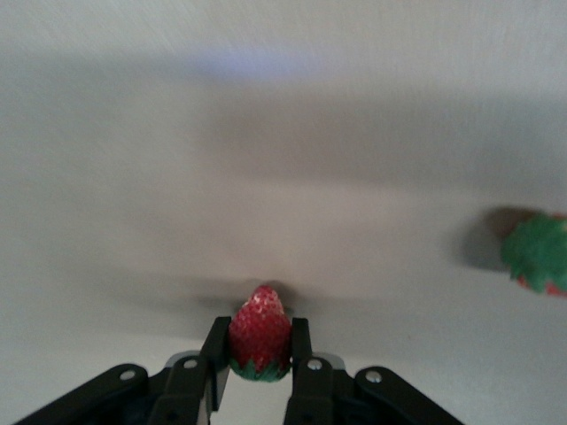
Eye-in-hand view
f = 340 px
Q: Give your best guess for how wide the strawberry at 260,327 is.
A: About 2.5 cm
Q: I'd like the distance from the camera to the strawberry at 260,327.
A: About 13.6 cm
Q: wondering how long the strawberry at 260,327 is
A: About 3.7 cm
